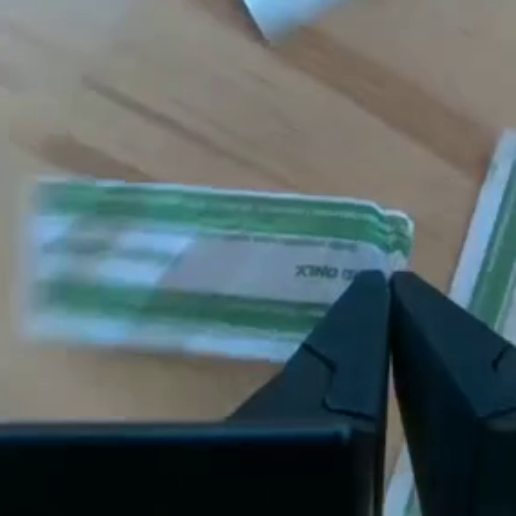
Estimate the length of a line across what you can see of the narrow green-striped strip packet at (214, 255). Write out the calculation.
Physical size ≈ 3.4 cm
Opposite edges: (207, 354), (220, 191)
Size in pixels = sqrt((220 - 207)^2 + (354 - 191)^2) = 164 px
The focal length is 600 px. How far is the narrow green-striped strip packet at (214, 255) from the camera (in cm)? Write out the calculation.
Depth = focal length * physical size / size in pixels = 600 * 3.4 / 164 = 12.4 cm
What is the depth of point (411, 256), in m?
0.125
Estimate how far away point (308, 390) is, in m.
0.064
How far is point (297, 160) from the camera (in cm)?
12.3
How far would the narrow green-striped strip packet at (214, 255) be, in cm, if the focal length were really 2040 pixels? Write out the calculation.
Depth = focal length * physical size / size in pixels = 2040 * 3.4 / 164 = 42.3 cm
